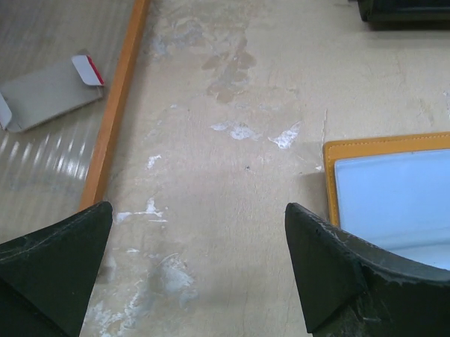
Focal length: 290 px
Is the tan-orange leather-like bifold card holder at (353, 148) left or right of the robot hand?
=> Right
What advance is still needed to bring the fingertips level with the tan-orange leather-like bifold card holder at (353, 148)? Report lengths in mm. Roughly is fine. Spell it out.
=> Fifty-five millimetres
